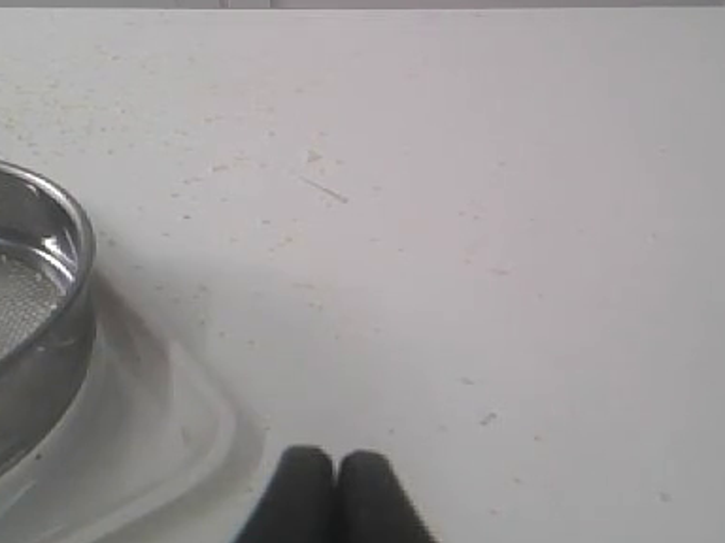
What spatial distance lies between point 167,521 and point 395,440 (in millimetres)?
89

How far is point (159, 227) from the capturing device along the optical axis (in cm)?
48.0

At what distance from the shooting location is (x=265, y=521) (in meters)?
0.094

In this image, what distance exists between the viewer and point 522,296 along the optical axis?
42.4 centimetres

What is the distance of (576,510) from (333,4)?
2.390 ft

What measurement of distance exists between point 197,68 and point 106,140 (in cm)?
10.9

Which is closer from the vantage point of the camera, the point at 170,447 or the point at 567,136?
the point at 170,447

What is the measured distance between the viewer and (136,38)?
2.270ft

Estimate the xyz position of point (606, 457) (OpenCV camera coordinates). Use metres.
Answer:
(0.089, 0.068, 0.345)

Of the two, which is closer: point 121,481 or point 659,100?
point 121,481

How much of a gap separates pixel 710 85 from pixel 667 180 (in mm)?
125

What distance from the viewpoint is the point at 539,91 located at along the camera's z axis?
1.949 feet

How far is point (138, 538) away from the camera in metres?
0.320

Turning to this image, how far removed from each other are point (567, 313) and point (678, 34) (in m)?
0.332

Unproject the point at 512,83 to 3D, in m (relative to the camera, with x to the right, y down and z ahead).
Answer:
(0.096, -0.121, 0.603)

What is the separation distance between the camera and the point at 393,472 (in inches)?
13.38

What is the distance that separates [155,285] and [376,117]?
20.0 cm

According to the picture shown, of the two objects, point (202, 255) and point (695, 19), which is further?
point (695, 19)

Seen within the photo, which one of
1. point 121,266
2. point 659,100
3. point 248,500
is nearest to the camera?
point 248,500

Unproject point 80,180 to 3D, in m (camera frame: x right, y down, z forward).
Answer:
(-0.160, -0.052, 0.522)

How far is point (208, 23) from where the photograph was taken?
71.1 centimetres

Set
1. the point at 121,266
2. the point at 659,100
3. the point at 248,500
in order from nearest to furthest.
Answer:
the point at 248,500 → the point at 121,266 → the point at 659,100

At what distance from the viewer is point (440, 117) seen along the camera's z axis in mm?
568
